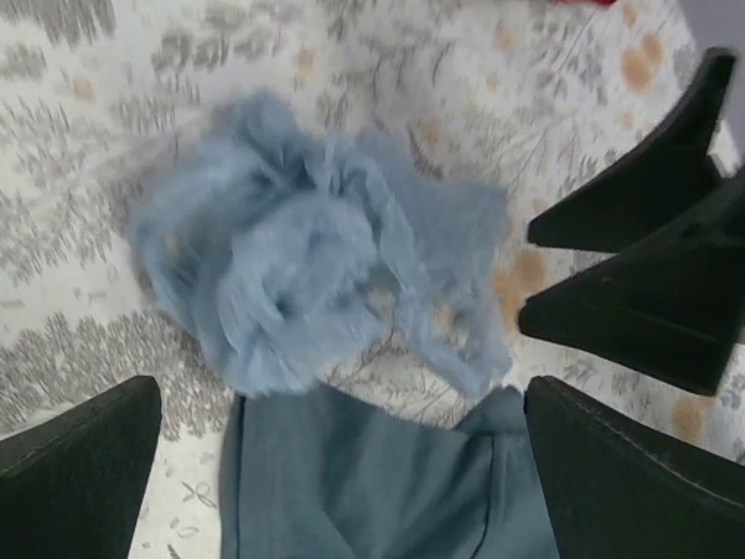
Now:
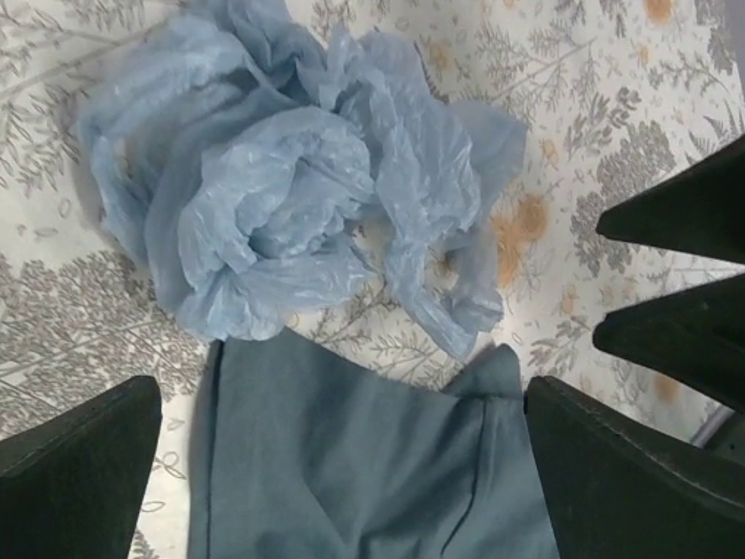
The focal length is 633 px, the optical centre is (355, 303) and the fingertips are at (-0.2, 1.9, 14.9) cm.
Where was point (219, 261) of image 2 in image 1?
[252, 321]
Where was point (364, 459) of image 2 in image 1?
[379, 490]
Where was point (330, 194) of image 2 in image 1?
[340, 259]
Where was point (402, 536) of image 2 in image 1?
out of view
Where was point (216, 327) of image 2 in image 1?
[258, 382]
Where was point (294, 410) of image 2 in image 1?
[312, 444]
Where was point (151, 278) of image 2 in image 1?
[198, 341]
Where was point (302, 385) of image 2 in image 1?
[319, 422]
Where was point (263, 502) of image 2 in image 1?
[286, 529]
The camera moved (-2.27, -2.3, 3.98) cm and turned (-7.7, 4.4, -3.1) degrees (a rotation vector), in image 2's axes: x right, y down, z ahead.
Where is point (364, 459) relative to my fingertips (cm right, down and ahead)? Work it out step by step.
In image 1: (379, 490)
Lens distortion: small
With the camera's turn undone = (379, 490) rotated by (7.7, -4.4, 3.1) degrees = (323, 400)
Shift in y = 400 - 459 = -59 px
Pixels from centre = 400 - 303 = 97 px
Depth = (focal length * move down - pixels from centre * move ahead) / shift = (633 * (-2.3) - 97 * 3.98) / (-59) = (-1455.9 - 386.06) / (-59) = -1841.96 / (-59) = 31.2 cm
Right of the camera = (x - centre x) * depth / focal length = (364 - 355) * 31.2 / 633 = 0.4 cm
Down from the camera = (y - centre y) * depth / focal length = (459 - 303) * 31.2 / 633 = 7.7 cm
From the fingertips = (right, down, depth) - fingertips = (0.4, 7.7, 31.2) - (-0.2, 1.9, 14.9) = (0.6, 5.8, 16.3) cm
Would the fingertips close on that exact spot? no
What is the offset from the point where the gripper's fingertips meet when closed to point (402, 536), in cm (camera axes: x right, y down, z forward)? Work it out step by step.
In image 1: out of view, so can't triangulate
Depth ~ 32.6 cm
Right of the camera = (x - centre x) * depth / focal length = (402 - 355) * 32.6 / 633 = 2.4 cm
Down from the camera = (y - centre y) * depth / focal length = (536 - 303) * 32.6 / 633 = 12.0 cm
From the fingertips = (right, down, depth) - fingertips = (2.4, 12.0, 32.6) - (-0.2, 1.9, 14.9) = (2.6, 10.1, 17.7) cm
Would the fingertips close on that exact spot? no
